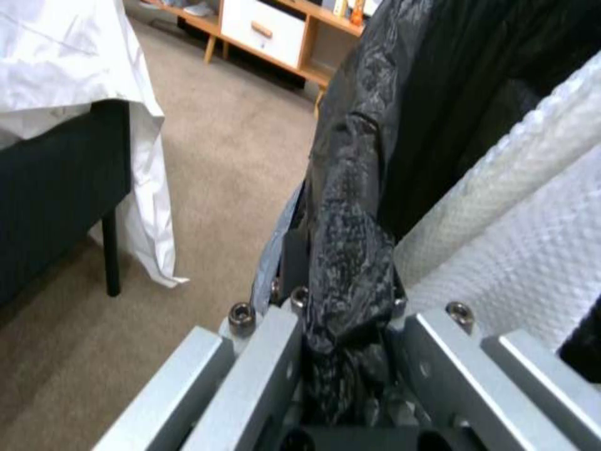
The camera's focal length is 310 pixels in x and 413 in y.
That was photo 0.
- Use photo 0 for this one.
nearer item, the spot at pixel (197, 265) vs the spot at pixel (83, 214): the spot at pixel (83, 214)
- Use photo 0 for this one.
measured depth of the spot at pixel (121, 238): 0.675 m
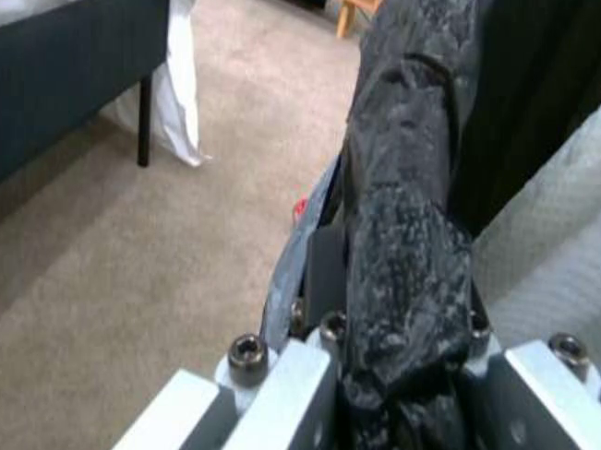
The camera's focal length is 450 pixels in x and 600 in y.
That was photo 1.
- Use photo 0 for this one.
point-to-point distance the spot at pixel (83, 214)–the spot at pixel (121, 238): 0.189 m
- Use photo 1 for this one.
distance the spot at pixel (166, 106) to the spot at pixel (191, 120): 0.060 m
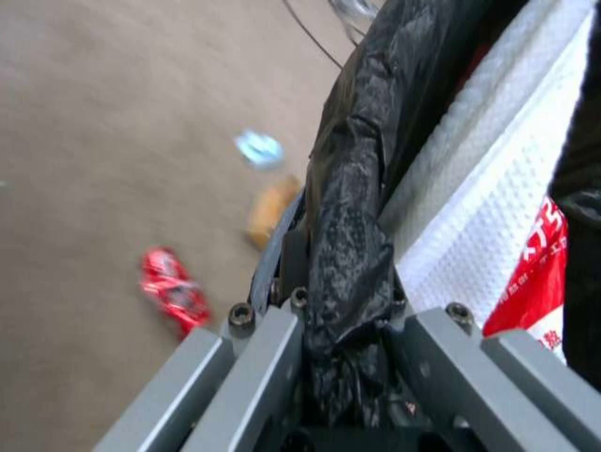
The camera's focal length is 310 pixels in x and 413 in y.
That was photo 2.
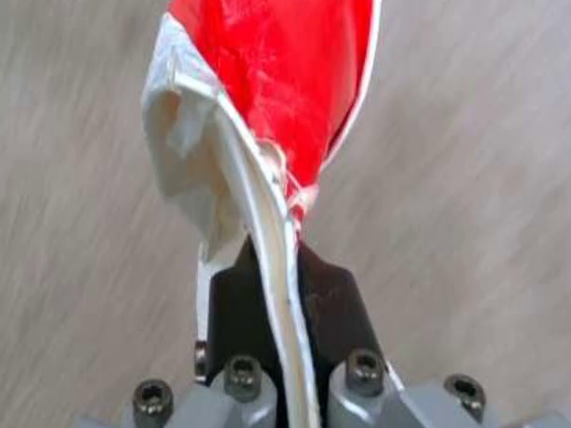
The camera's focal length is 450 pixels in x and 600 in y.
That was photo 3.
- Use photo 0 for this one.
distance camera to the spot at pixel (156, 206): 0.646 m
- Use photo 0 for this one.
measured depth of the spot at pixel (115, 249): 0.631 m
